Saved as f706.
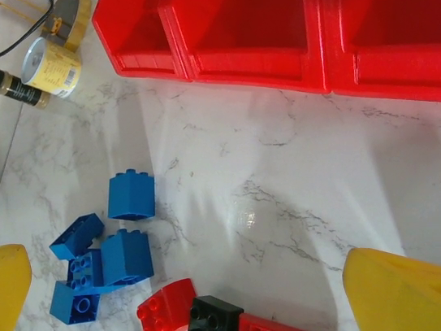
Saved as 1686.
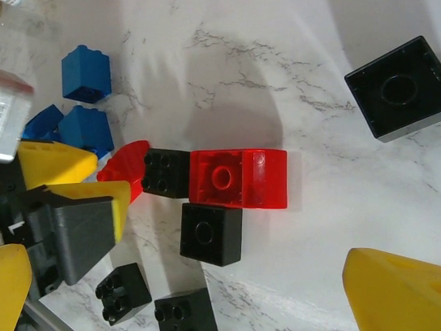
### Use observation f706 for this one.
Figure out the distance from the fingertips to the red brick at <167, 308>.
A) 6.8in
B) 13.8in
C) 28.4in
A

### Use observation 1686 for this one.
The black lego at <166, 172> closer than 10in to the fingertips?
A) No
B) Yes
B

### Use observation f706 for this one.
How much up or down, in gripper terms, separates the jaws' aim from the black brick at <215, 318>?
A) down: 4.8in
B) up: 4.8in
A

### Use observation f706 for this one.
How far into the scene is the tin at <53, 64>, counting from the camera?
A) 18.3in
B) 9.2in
A

